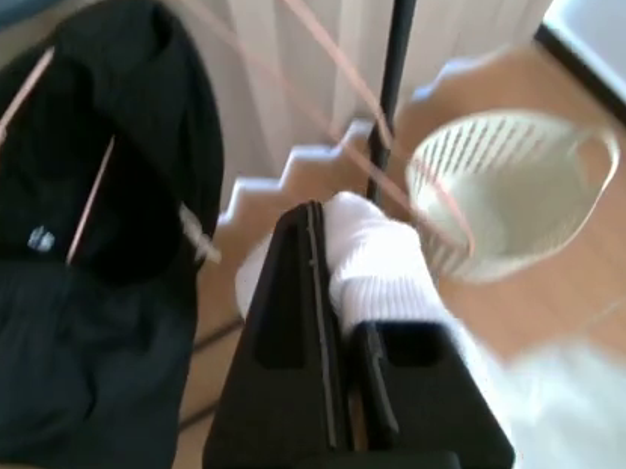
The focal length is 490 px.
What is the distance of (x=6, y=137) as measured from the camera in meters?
0.331

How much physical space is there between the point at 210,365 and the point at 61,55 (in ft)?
3.601

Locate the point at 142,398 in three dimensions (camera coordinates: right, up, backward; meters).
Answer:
(-0.216, -0.207, -0.609)

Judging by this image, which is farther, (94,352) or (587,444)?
(587,444)

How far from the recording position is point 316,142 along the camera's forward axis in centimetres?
150.4

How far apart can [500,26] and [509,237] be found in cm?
64.8

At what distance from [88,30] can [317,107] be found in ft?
3.232

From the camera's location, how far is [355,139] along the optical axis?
62.30 inches

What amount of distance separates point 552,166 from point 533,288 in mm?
344

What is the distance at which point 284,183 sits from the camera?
153.3cm

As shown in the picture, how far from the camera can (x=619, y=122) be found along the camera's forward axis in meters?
1.582

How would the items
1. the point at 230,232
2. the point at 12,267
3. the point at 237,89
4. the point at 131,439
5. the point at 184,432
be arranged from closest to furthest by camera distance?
1. the point at 12,267
2. the point at 131,439
3. the point at 237,89
4. the point at 184,432
5. the point at 230,232

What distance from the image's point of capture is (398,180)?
1.520 m

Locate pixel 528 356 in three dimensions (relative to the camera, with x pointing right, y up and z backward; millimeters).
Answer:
(570, -325, -1331)

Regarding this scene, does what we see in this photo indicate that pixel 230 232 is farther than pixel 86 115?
Yes

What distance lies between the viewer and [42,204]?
39.6 cm

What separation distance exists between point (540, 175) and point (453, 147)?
0.241 metres

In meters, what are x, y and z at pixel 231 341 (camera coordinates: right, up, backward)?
(-0.228, -0.296, -1.355)

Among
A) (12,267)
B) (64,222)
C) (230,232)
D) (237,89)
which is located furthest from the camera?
(230,232)

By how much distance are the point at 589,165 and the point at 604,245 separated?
36.0 cm

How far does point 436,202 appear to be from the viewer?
147.7 centimetres

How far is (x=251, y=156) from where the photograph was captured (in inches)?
52.70

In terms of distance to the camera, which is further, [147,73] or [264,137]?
[264,137]
